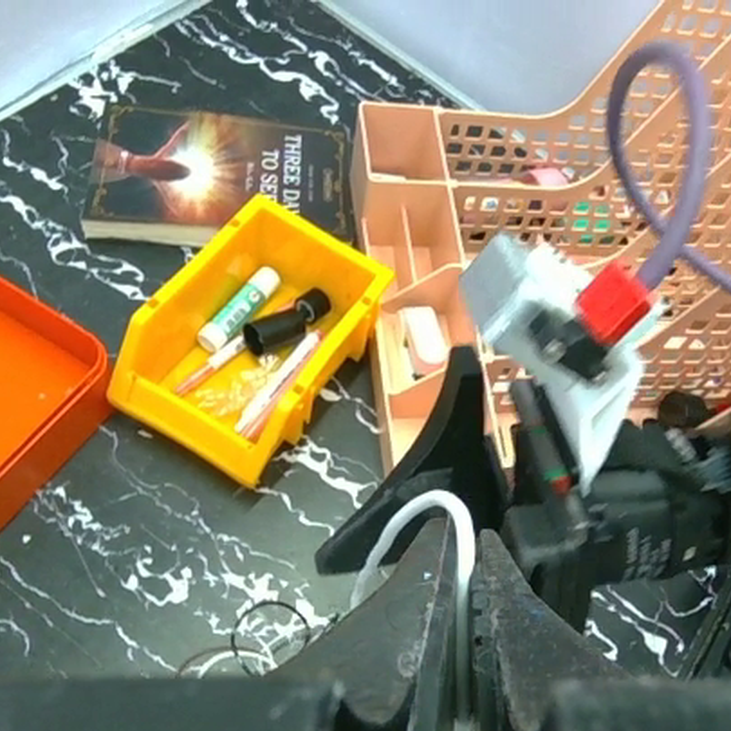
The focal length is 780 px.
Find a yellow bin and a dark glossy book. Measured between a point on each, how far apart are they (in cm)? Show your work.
Yellow bin: at (271, 239), depth ≈ 59.4 cm
Dark glossy book: at (186, 163), depth ≈ 65.7 cm
Gap in the image plane ≈ 12.1 cm
Depth gap = 65.7 − 59.4 = 6.3 cm
Total distance = √(gap in the image plane² + depth gap²) = √(12.1² + 6.3²) = 13.6 cm
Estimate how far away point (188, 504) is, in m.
0.542
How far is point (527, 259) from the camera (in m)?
0.252
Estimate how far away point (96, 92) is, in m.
0.679
